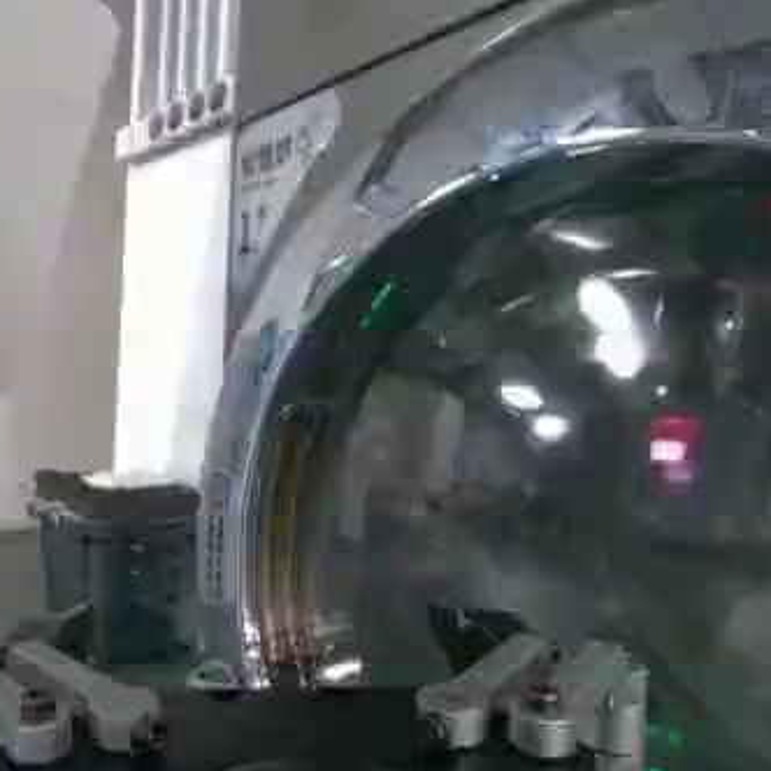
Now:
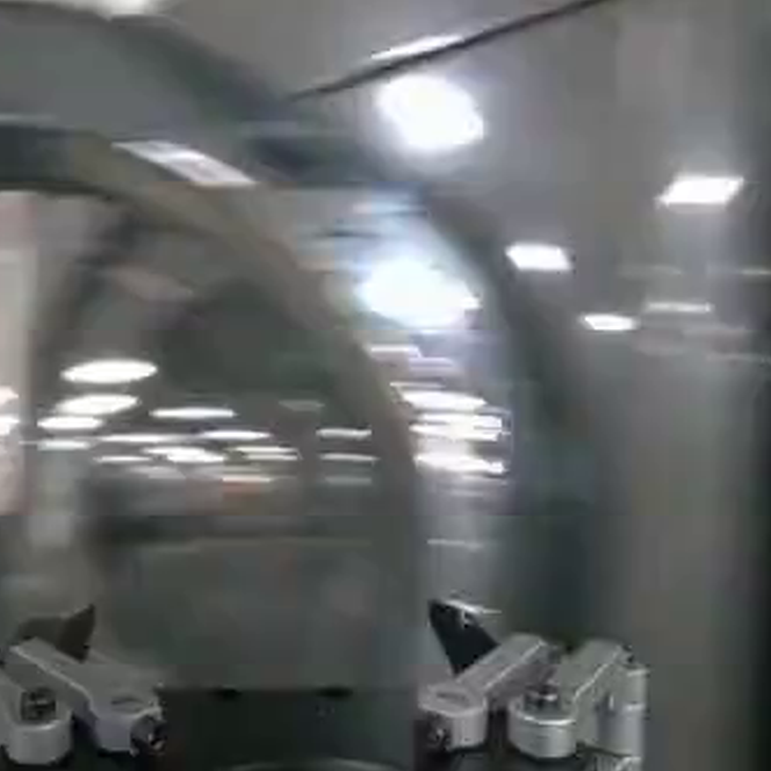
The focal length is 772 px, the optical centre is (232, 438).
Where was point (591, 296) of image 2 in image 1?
out of view
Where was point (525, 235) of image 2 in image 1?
out of view
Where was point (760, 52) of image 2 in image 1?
out of view
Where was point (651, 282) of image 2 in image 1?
out of view
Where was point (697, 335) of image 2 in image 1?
out of view
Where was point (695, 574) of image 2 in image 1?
out of view
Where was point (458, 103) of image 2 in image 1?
out of view
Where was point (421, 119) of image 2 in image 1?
out of view
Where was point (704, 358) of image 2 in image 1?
out of view
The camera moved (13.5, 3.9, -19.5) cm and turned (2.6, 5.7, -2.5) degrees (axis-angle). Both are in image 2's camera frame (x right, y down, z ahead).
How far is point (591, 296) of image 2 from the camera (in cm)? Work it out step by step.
Match in image 1: out of view, so can't triangulate
Estimated depth ~ 42.2 cm
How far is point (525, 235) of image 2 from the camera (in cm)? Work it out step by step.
Match in image 1: out of view, so can't triangulate
Estimated depth ~ 44.6 cm
